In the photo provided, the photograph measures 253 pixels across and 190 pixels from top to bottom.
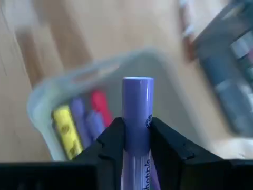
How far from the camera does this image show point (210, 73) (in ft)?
0.952

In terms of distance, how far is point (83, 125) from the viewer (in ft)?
0.656

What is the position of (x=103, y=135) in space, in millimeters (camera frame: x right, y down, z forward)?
(-10, 19, 78)

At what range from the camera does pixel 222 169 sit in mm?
39

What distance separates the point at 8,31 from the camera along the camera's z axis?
22.5cm

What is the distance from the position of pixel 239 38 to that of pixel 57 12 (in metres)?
0.324

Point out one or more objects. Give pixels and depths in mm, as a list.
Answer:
- purple marker [138, 113]: 89 mm

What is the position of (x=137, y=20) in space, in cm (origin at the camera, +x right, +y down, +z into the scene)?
(1.8, -12.5, 28.9)

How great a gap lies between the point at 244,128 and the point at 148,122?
0.885ft

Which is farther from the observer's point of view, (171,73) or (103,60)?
(171,73)

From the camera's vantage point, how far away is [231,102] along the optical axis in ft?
0.943

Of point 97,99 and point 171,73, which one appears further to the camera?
point 171,73

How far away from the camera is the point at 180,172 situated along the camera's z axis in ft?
0.199

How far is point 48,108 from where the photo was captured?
0.588ft

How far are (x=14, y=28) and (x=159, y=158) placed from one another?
255mm

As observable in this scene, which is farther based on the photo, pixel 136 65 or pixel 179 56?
pixel 179 56

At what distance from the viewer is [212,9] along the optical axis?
0.346m
